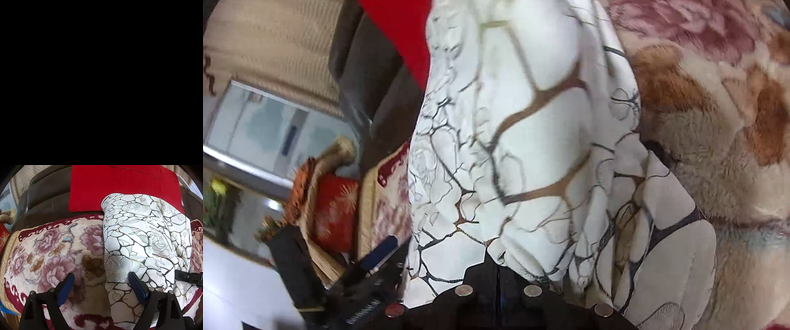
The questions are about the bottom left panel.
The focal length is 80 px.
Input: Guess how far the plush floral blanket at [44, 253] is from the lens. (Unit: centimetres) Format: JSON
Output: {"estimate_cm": 20.5}
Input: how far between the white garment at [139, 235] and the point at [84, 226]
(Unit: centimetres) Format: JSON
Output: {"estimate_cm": 18.5}
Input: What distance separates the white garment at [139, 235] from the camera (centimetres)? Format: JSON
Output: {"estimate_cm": 12.2}
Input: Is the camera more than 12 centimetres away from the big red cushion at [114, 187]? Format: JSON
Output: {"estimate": true}
